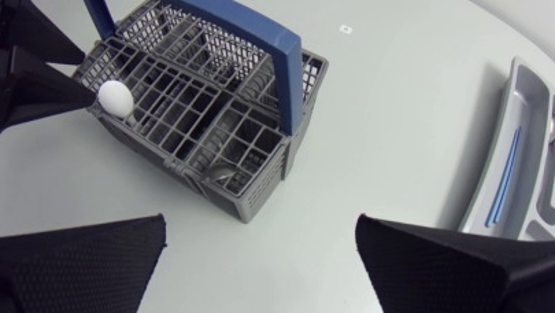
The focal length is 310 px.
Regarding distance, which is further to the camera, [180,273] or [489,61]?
[489,61]

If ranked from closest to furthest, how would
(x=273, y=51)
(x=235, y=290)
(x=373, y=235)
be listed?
1. (x=373, y=235)
2. (x=273, y=51)
3. (x=235, y=290)

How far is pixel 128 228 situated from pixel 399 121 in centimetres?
37.2

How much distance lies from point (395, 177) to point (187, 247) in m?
0.252

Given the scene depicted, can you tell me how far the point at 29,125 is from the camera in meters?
0.368

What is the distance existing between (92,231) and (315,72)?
23.6cm

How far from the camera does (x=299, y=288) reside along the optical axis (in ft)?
1.005

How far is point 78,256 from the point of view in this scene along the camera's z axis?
5.3 centimetres

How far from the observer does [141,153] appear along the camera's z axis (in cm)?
32.6

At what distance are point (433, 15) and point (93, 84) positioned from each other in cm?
53.8

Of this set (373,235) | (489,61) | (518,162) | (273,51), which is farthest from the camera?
(489,61)

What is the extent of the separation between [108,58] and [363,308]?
0.371 meters

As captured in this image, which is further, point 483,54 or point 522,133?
point 483,54

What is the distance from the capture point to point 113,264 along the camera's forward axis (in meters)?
0.068

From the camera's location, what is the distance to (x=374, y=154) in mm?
365

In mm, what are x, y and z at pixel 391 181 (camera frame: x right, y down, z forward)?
(135, 31, 353)

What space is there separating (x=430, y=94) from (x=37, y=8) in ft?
1.546

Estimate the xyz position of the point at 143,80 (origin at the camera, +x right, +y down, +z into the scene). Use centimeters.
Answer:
(-12.0, -6.8, 25.6)

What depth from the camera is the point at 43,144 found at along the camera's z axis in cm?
35.6

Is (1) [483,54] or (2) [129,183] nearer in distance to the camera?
(2) [129,183]

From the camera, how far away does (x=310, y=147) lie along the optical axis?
366 millimetres

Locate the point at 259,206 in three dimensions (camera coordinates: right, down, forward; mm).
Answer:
(-18, 53, 324)

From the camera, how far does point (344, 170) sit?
356mm
